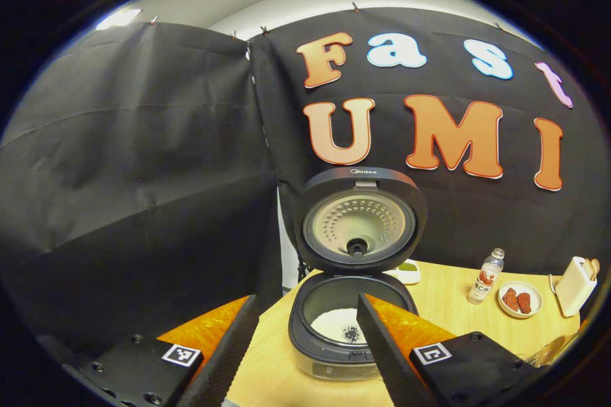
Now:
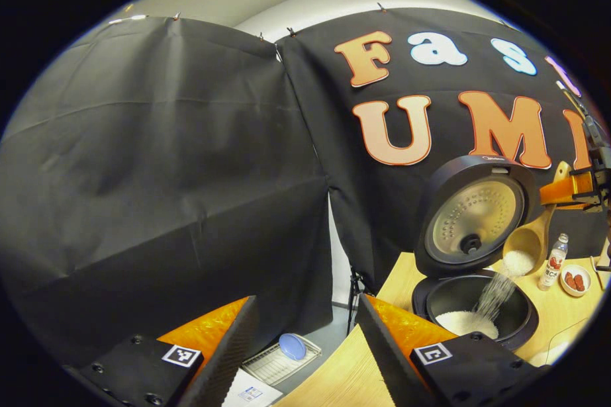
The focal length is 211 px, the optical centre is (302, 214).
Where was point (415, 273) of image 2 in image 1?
hidden
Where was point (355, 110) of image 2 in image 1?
[306, 110]
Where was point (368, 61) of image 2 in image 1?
[324, 62]
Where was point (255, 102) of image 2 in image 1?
[212, 102]
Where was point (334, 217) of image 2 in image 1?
[282, 208]
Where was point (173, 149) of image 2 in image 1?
[133, 150]
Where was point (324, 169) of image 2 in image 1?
[274, 163]
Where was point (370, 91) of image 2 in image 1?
[321, 92]
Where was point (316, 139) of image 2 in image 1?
[269, 135]
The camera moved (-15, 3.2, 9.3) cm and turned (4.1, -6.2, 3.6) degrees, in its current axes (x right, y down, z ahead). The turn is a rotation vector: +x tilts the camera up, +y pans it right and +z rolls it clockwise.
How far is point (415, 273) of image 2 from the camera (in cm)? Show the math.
Same point in image 1: hidden, so can't triangulate
Depth by eye ≈ 64.0 cm
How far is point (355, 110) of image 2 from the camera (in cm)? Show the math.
Same point in image 1: (306, 110)
Lens distortion: too large to triangulate
Depth by eye ≈ 80.2 cm
